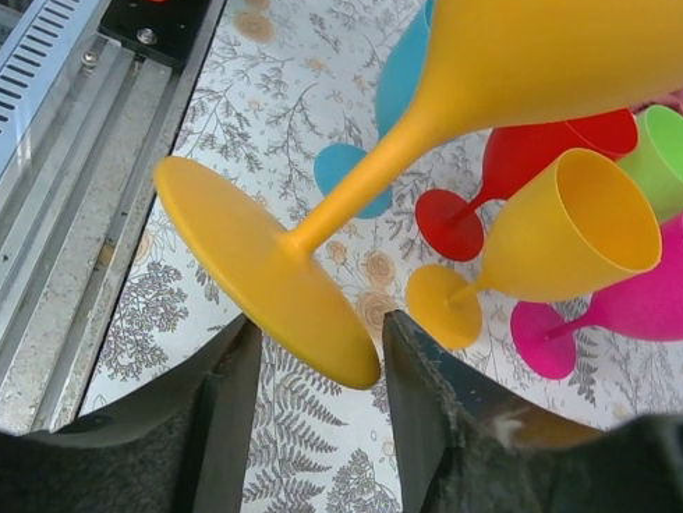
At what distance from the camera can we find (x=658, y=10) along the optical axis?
0.09 m

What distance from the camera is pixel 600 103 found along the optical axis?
114mm

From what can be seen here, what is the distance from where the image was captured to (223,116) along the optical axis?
0.44m

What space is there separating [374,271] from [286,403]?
132mm

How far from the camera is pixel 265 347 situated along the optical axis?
36.5 cm

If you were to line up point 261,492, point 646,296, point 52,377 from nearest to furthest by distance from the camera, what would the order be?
1. point 52,377
2. point 261,492
3. point 646,296

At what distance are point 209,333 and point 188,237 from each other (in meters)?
0.26

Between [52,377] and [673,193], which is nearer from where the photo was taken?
[52,377]

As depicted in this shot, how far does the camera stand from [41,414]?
28.7 cm

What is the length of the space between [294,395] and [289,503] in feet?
0.22

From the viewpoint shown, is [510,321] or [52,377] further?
[510,321]

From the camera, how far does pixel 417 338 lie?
12.0cm

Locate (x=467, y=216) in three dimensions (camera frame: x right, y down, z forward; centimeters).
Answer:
(11.8, -3.7, 51.4)

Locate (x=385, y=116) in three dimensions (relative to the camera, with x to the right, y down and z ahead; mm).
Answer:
(30, -97, 380)

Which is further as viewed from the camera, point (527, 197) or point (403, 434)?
point (527, 197)

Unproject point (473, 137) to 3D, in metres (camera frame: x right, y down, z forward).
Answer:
(0.138, -0.126, 0.579)

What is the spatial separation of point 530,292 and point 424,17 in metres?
0.18

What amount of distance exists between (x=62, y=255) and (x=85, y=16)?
209 millimetres

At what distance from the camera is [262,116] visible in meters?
0.46

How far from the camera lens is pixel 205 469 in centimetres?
8.3

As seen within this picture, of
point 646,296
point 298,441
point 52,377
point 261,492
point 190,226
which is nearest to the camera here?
point 190,226

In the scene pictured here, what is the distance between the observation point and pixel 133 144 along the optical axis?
1.269ft

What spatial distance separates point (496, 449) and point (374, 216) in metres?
0.41
